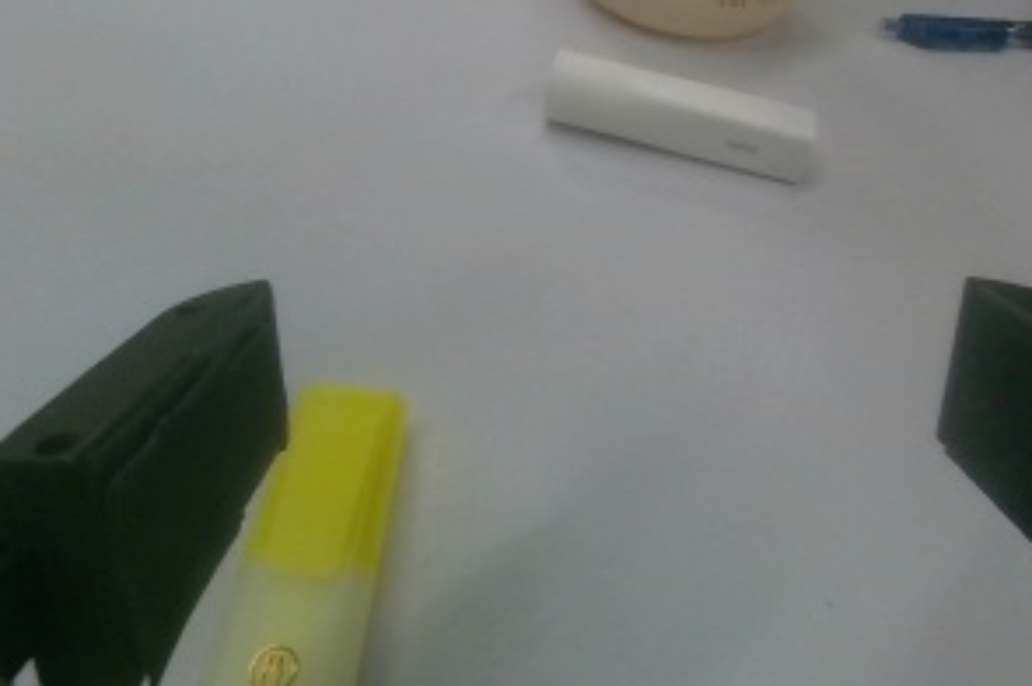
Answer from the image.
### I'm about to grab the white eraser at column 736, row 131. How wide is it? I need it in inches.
0.9 inches

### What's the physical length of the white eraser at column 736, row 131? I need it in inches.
3.4 inches

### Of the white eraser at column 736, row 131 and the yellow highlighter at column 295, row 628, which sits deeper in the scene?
the white eraser

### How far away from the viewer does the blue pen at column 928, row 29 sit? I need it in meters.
0.334 meters

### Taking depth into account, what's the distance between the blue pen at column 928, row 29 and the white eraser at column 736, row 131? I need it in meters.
0.152 meters

